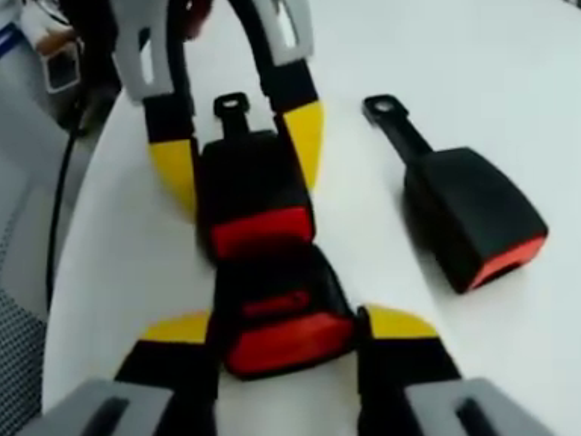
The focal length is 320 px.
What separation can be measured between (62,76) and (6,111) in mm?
1544

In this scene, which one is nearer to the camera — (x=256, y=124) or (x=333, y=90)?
(x=256, y=124)

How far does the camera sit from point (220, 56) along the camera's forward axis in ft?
0.999

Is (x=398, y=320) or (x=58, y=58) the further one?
(x=58, y=58)

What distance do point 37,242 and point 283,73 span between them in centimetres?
19.3

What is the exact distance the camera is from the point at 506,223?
4.62 inches

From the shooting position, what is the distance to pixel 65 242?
167mm

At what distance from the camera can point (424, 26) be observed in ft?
1.091

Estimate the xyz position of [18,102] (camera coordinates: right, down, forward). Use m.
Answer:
(-0.205, -0.078, 0.163)

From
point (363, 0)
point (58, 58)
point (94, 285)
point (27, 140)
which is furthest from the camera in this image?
point (58, 58)

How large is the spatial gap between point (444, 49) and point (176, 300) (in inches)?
13.67

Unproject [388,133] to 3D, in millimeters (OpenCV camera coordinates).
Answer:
(66, -55, 201)

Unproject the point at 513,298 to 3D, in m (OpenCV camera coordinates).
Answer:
(0.109, 0.044, 0.126)

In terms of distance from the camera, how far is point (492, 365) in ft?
0.359

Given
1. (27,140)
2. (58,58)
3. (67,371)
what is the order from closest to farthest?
(67,371)
(27,140)
(58,58)

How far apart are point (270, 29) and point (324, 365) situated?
0.493 ft

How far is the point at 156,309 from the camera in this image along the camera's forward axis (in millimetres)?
141

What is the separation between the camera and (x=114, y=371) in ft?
0.398

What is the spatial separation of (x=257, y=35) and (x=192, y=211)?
95mm

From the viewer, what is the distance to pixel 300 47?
13.6 cm

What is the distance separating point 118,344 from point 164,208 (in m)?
0.086

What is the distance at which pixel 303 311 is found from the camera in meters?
0.108

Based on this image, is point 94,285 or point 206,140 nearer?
point 94,285
